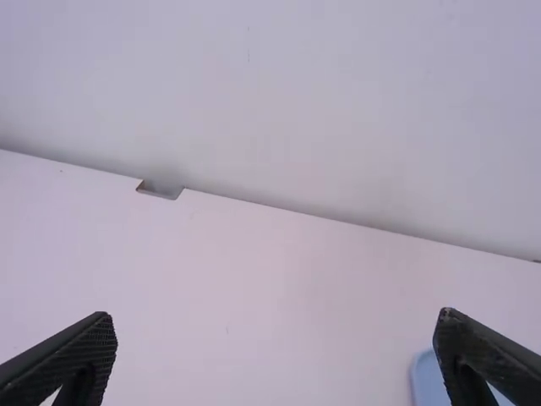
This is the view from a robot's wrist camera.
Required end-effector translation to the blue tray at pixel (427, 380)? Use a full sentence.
Using the gripper's own axes, the move from the fingertips to the blue tray is 0.15 m right, 0.21 m down and 0.14 m forward.
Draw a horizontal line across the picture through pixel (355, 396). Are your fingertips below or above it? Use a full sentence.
The fingertips appear above pixel (355, 396) in the picture.
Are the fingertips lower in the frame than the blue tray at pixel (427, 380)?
No.
